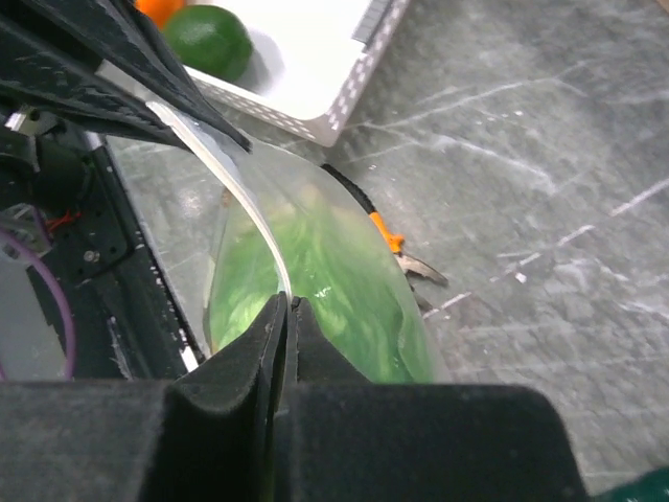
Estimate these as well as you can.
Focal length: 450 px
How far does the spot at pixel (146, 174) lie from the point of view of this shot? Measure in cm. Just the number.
42.2
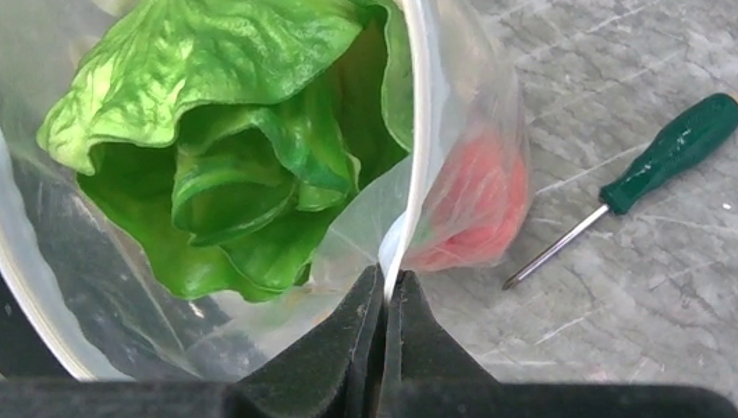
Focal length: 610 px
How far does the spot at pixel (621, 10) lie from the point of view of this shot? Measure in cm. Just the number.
33.7
